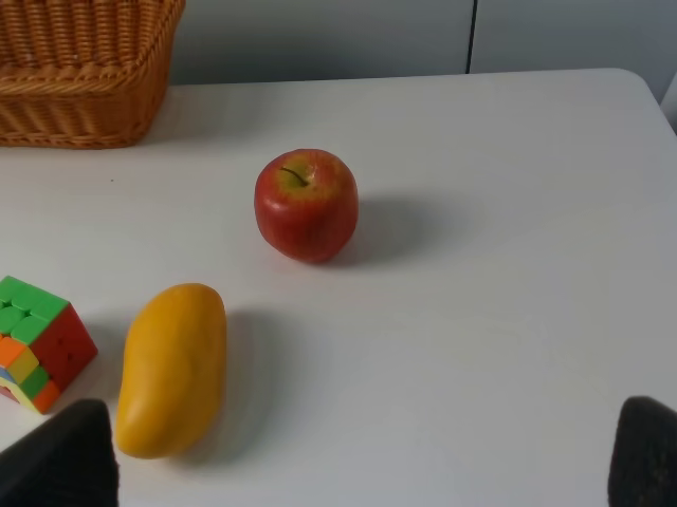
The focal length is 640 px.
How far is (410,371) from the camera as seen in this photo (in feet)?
1.43

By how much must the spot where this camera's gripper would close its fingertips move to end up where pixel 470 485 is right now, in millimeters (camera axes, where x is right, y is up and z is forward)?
(74, -106, 264)

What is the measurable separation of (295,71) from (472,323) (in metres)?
0.42

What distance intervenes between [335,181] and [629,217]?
247 mm

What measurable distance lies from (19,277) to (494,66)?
542 millimetres

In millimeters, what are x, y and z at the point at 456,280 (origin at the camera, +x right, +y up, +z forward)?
(87, -19, 486)

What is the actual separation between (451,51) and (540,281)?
35.1 centimetres

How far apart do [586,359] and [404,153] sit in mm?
244

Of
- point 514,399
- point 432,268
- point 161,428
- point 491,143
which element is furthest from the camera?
point 491,143

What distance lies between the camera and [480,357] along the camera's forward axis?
44.1 centimetres

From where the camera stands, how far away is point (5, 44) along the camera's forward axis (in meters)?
0.68

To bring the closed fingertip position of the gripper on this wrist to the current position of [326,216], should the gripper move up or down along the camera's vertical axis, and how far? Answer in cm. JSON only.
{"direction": "up", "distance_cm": 5.8}

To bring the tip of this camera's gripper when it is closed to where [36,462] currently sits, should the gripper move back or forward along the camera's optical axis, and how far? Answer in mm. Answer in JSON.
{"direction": "back", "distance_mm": 21}

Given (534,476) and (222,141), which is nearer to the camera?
(534,476)

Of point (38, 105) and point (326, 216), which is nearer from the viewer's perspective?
point (326, 216)

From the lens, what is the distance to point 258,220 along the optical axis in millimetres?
477

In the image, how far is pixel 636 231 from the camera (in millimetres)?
515

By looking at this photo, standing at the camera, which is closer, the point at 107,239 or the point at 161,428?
the point at 161,428

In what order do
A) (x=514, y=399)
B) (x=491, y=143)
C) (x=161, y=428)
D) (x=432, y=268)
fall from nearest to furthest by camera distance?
(x=161, y=428) < (x=514, y=399) < (x=432, y=268) < (x=491, y=143)

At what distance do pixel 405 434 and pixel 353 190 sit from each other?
0.581 ft

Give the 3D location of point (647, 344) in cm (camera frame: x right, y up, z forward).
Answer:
(21.0, -6.1, 44.6)

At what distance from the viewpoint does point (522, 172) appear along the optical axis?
22.21 inches

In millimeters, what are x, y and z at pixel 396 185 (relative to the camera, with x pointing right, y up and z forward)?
(48, 61, 557)

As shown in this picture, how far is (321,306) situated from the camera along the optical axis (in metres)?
0.47

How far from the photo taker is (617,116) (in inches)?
24.18

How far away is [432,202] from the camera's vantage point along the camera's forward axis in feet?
1.78

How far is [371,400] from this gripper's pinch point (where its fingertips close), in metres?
0.31
